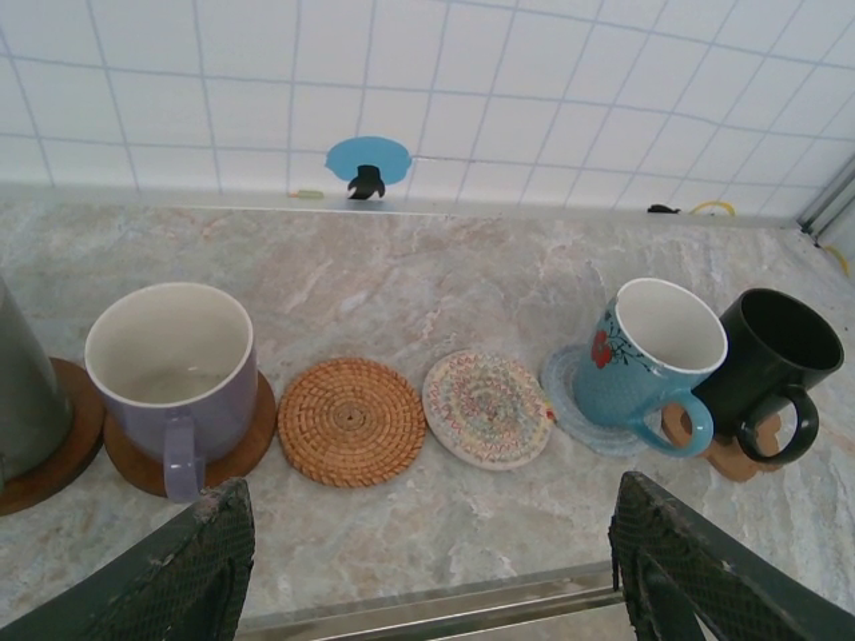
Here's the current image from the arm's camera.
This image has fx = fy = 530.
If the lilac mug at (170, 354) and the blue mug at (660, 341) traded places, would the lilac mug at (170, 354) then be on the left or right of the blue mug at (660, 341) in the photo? right
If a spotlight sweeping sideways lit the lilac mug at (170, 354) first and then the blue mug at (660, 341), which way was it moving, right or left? right
